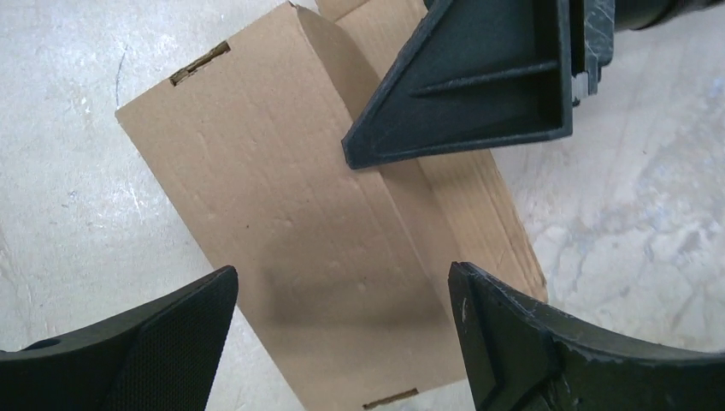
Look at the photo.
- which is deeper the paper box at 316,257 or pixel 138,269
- Pixel 138,269.
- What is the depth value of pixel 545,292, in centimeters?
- 24.2 centimeters.
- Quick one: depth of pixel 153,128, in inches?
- 6.0 inches.
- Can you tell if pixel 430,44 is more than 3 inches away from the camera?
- Yes.
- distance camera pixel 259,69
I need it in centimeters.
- 13.9 centimeters.
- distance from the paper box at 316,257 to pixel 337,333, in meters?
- 0.039 meters.
